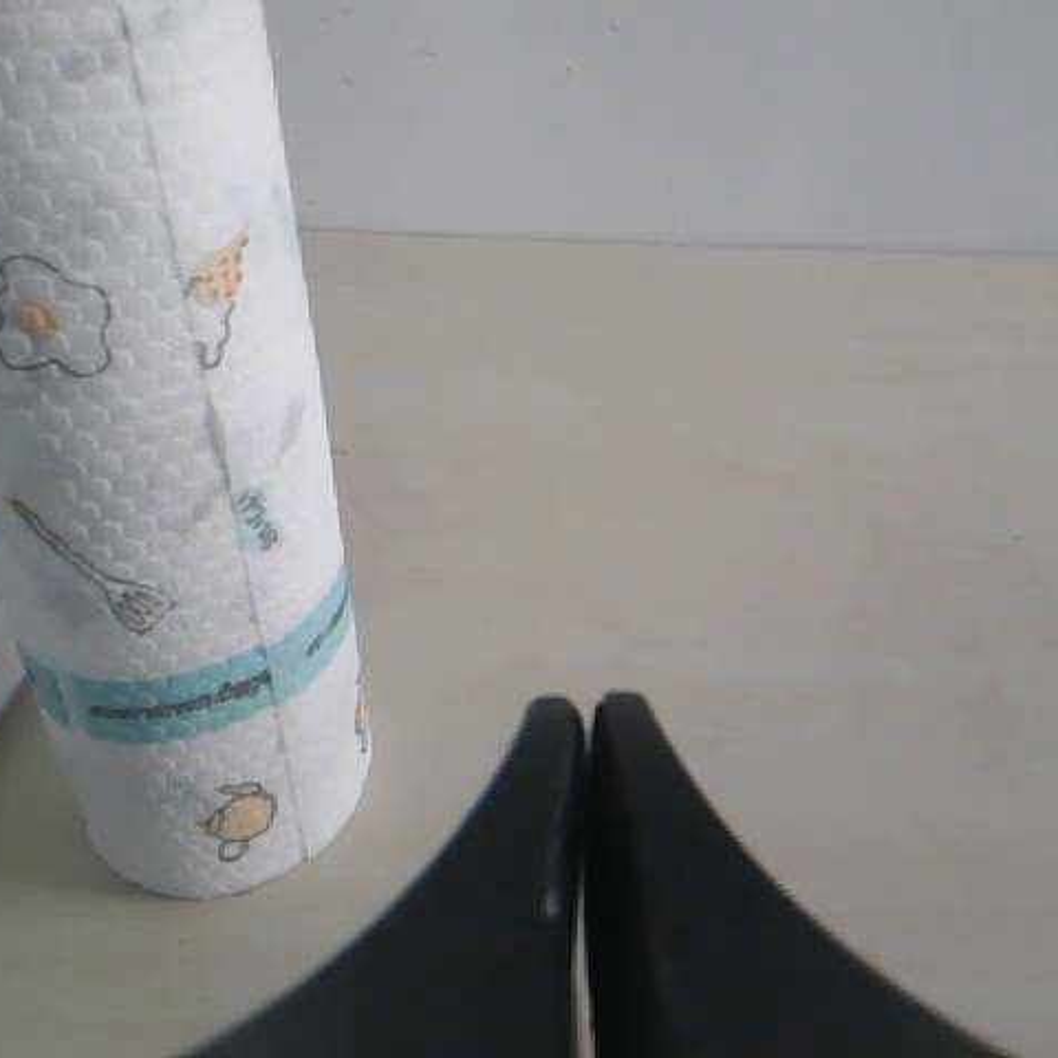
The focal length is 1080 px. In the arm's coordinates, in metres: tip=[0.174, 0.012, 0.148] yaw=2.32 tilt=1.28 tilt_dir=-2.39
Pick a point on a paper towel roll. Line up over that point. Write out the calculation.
Paper towel roll: pixel (100, 265)
Where the gripper would land: below the picture
Offset right in the picture ≈ -0.089 m
Offset up in the picture ≈ 0.107 m
Picture right, in the arm's axes = (cos(yaw), sin(yaw)) = (cos(2.32), sin(2.32)) = (-0.681, 0.732)
Picture up, in the arm's axes = (-sin(yaw), cos(yaw)) = (-0.732, -0.681)
Move = offset right × picture right + offset up × picture up = -0.089 × (-0.681, 0.732) + 0.107 × (-0.732, -0.681) = (-0.018, -0.138) m
New position = tip + move = (0.174, 0.012) + (-0.018, -0.138) = (0.156, -0.126) m
Length of the move = √((-0.018)² + (-0.138)²) = 0.139 m
Lined up before the move (within 0.02 m)? 0.139 ≥ 0.02, so no
